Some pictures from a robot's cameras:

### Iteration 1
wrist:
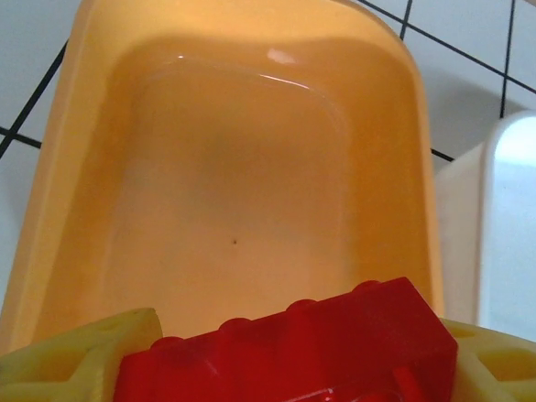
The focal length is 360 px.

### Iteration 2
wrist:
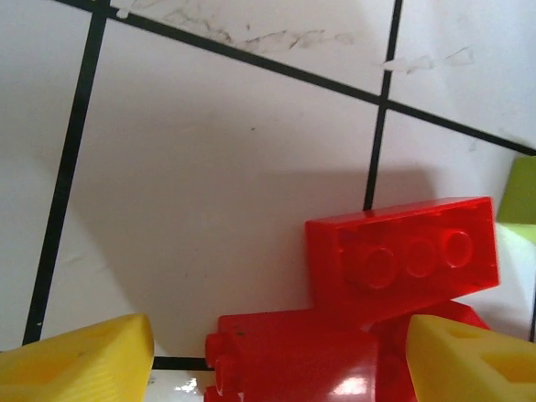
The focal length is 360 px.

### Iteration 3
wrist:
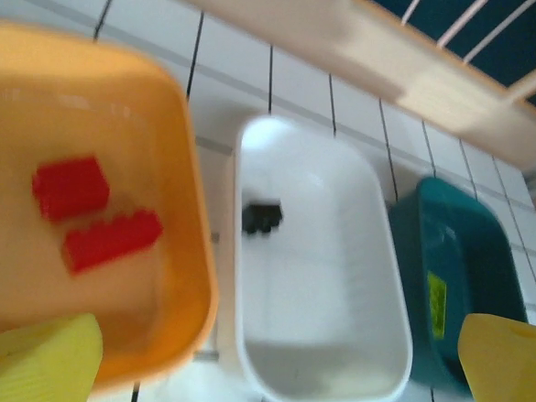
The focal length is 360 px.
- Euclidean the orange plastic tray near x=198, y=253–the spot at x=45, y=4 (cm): 29.4
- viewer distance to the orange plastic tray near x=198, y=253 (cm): 25.4
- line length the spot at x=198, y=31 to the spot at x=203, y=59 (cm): 4.4
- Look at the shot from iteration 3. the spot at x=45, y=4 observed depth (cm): 34.7
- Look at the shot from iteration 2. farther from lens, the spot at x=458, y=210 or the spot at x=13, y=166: spot at x=458, y=210
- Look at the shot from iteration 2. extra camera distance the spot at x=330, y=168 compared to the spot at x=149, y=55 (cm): 2.1
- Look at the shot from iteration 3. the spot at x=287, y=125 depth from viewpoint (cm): 34.5
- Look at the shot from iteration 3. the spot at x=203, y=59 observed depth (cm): 42.1
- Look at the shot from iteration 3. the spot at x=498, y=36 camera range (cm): 49.0
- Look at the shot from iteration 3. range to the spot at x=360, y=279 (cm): 36.6
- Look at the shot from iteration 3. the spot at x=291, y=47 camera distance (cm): 51.0
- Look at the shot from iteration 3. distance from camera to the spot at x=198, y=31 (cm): 43.7
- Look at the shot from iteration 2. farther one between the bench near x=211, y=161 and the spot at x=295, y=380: bench near x=211, y=161
